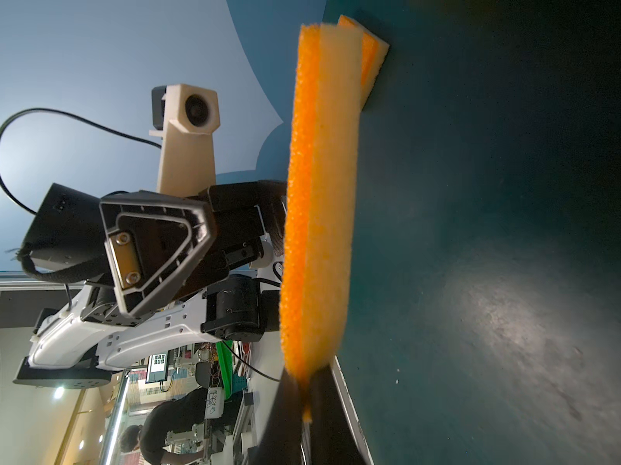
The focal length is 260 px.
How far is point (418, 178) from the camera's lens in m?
0.23

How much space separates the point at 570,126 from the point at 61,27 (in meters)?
0.66

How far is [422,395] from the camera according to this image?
0.22 meters

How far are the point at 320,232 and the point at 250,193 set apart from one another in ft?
0.48

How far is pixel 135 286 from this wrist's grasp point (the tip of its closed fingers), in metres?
0.10

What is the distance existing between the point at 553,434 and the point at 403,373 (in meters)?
0.11

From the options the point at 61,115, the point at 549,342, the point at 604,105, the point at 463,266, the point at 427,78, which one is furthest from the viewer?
the point at 61,115

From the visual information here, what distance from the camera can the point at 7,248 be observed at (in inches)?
22.70

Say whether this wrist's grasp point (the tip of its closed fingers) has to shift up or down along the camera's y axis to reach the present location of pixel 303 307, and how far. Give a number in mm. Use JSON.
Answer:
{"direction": "up", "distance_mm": 23}

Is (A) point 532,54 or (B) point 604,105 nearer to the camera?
(B) point 604,105

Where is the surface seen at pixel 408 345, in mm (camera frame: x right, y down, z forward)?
(84, 89, 235)

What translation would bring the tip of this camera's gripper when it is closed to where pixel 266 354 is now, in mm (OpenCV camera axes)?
(-107, 239, 572)

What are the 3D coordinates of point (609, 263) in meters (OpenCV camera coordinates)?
(0.135, 0.013, 0.125)

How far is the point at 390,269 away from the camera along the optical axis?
0.26 metres

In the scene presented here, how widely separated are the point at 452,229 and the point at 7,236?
867 millimetres

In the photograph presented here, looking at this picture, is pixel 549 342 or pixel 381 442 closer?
pixel 549 342

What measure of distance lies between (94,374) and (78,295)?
18.2 cm

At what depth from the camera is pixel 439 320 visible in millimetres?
207

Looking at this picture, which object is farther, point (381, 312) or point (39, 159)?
point (39, 159)

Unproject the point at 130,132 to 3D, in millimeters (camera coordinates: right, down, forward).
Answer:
(-371, -194, 509)

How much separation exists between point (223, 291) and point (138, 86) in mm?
403

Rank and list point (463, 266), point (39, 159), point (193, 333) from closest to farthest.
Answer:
1. point (463, 266)
2. point (193, 333)
3. point (39, 159)

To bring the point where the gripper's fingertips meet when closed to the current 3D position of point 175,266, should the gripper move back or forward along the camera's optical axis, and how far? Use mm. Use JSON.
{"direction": "forward", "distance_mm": 28}

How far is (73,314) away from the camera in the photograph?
28.7 centimetres

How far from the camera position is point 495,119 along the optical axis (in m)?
0.17

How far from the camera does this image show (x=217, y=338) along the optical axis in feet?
1.24

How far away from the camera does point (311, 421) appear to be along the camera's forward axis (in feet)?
0.23
